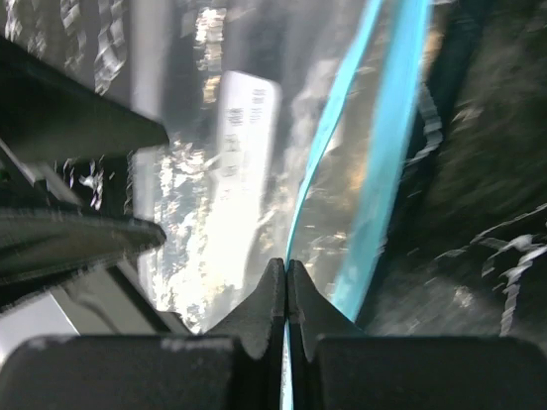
Query: closer to camera: the surface at [91, 37] or the surface at [233, 149]? Answer in JSON.
Result: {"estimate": "surface at [233, 149]"}
Query: Quick one: depth of the surface at [425, 234], in millimeters? Answer in JSON.
Result: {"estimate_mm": 144}
Query: Does the surface at [183, 87] lie beyond 90 mm of the camera? Answer in JSON.
Result: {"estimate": true}
Query: Find the depth of the surface at [545, 222]. I need it in millimeters. Answer in JSON.
Result: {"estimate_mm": 117}
Query: Checking: how far is the surface at [433, 12] from my camera right now, in millimeters? Answer in JSON.
Result: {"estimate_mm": 125}
Query: Taking 300 mm as the threshold, is the surface at [418, 15] beyond it from the camera? Answer in JSON.
Result: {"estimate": false}
